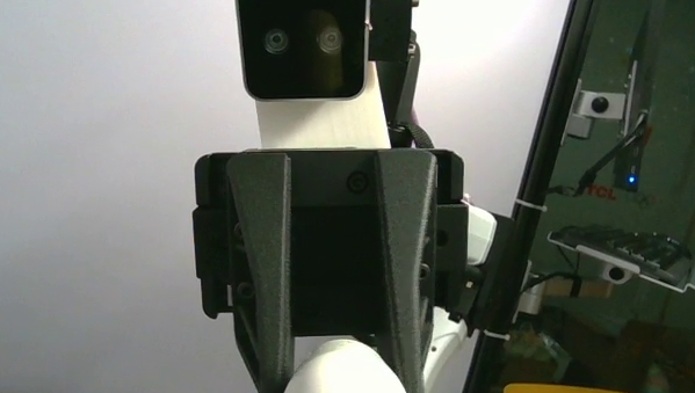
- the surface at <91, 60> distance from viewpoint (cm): 64
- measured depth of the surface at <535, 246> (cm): 77
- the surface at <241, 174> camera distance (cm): 15
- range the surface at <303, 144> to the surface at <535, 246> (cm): 67
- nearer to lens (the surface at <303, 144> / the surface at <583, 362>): surface at <303, 144>
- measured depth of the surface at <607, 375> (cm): 293
